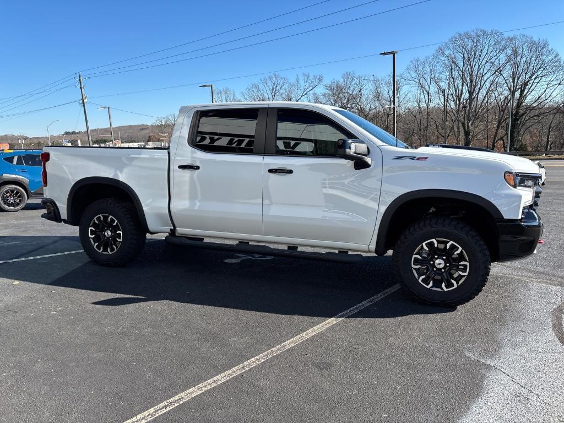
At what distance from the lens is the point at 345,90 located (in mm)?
54250

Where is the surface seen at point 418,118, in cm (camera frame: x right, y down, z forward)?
(2290, -1552, 6925)

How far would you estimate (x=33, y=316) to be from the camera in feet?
13.1

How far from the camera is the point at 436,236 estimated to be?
158 inches

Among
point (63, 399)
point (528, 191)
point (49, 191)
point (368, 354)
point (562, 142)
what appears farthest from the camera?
point (562, 142)

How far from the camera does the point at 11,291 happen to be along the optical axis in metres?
4.70

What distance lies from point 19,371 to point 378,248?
3248 millimetres

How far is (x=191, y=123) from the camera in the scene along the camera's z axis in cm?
495

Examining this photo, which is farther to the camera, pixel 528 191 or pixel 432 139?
pixel 432 139

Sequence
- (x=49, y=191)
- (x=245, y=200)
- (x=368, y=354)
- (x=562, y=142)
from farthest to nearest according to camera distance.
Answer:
(x=562, y=142) → (x=49, y=191) → (x=245, y=200) → (x=368, y=354)

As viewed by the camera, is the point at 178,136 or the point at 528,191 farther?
the point at 178,136

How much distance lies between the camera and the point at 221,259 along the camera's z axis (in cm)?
593

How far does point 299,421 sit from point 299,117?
3.08 metres

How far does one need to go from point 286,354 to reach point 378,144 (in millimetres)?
2239

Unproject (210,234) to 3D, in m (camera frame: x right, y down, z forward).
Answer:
(-0.86, 0.27, 4.93)

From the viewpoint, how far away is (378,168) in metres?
4.10

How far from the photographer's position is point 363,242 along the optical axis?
4.27m

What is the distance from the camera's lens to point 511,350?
3.25m

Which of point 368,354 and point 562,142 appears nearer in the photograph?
point 368,354

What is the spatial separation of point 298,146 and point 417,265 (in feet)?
5.71

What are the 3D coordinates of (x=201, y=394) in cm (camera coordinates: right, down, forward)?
(-52, 119, 270)

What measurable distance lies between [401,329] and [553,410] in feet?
4.23

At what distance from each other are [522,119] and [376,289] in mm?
64594
